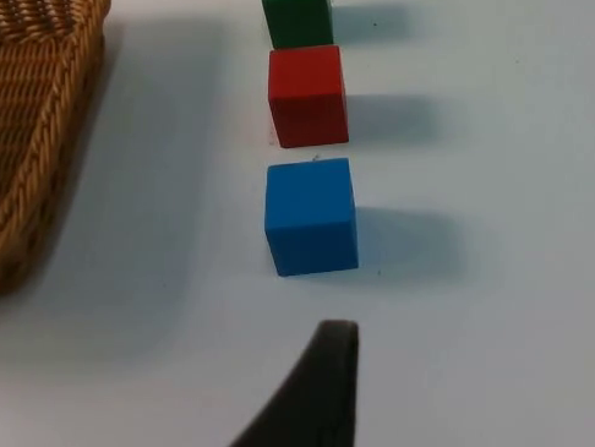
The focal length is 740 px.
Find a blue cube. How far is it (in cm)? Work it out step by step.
Pixel: (311, 217)
Edge pixels: (304, 162), (315, 272)
Apparent span = sqrt((315 - 304)^2 + (272 - 162)^2) = 111 px
Physical span ≈ 6.7 cm
Depth = focal length * physical span / apparent span = 740 * 6.7 / 111 = 44.7 cm
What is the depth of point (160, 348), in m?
0.428
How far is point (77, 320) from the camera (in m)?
0.444
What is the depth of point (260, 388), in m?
0.408
